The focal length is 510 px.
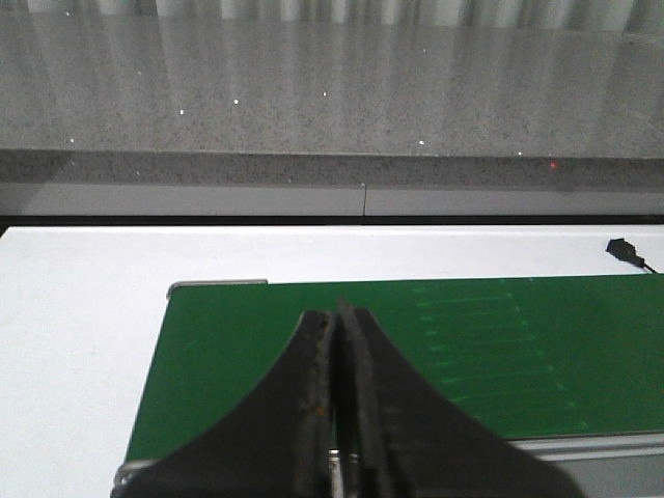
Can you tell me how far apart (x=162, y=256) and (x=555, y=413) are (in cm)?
40.9

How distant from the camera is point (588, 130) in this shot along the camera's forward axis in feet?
2.100

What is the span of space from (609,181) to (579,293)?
242 mm

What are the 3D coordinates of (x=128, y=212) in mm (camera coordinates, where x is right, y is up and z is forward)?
(-241, 16, 602)

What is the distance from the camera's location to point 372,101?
702 millimetres

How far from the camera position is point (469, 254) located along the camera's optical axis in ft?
1.892

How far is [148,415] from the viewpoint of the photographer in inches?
12.38

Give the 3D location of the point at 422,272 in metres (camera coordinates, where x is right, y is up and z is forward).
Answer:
(0.097, -0.050, 0.548)

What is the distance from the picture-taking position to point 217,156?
55.9 centimetres

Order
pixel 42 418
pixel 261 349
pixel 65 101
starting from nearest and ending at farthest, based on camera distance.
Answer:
pixel 261 349, pixel 42 418, pixel 65 101

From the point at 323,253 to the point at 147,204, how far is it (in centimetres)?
21.5

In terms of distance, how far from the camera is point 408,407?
0.076 m

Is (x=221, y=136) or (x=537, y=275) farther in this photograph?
(x=221, y=136)

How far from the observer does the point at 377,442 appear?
69 millimetres

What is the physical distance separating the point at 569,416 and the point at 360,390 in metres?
0.290

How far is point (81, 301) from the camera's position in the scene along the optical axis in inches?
19.36

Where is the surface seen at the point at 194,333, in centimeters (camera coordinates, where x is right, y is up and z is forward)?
(-10.1, -7.8, 37.2)

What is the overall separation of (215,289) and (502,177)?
0.360 m

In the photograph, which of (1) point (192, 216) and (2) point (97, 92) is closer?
(1) point (192, 216)

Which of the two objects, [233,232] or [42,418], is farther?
[233,232]

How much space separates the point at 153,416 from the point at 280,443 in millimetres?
285

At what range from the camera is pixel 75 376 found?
1.372 ft

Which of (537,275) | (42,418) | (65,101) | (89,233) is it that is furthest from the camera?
(65,101)
